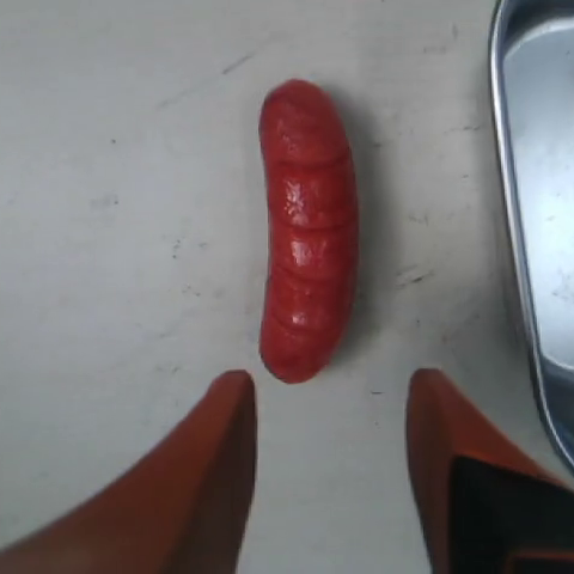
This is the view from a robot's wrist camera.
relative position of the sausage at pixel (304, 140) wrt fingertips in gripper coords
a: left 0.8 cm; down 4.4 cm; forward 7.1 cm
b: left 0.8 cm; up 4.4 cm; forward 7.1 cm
b

